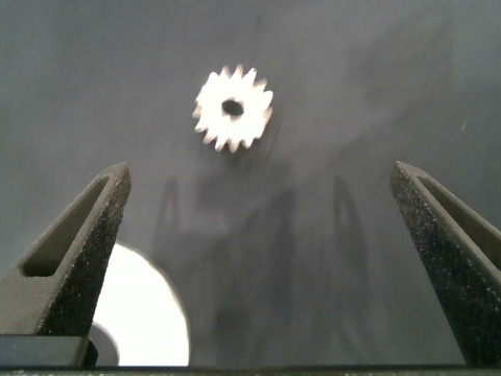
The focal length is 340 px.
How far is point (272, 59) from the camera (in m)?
0.210
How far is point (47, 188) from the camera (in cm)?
22.5
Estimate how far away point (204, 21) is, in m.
0.213
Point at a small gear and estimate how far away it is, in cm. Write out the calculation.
Location: (232, 111)
Edge pixels: (215, 144), (252, 68)
Span in pixels = √((252 - 215)² + (144 - 68)²) = 85 px
Physical span ≈ 4.7 cm
Distance = focal length × physical span / span in pixels = 340 × 4.7 / 85 = 18.8 cm
